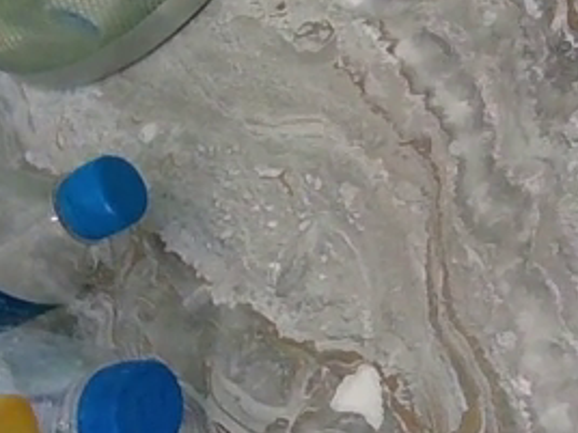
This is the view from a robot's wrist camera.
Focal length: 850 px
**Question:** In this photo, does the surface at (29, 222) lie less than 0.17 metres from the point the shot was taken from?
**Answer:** No

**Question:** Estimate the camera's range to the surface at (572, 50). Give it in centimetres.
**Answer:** Around 28.2 centimetres

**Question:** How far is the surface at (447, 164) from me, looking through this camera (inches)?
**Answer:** Around 11.7 inches

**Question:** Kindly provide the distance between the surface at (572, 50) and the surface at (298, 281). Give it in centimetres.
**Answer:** Around 13.0 centimetres

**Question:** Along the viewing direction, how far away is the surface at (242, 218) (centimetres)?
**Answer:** Around 34.9 centimetres

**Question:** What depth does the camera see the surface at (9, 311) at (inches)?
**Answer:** Around 14.7 inches

